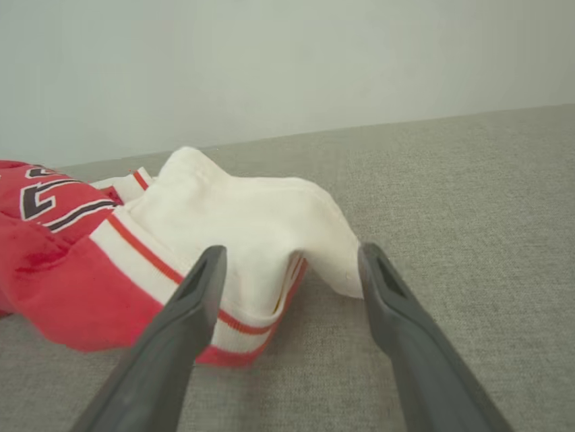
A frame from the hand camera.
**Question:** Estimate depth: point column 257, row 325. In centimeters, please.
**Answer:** 12.6 cm

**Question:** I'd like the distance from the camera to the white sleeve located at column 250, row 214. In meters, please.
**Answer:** 0.149 m

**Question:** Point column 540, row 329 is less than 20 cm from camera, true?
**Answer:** yes

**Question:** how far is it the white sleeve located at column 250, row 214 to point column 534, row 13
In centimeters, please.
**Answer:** 51.4 cm

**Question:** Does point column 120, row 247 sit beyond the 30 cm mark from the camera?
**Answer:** no

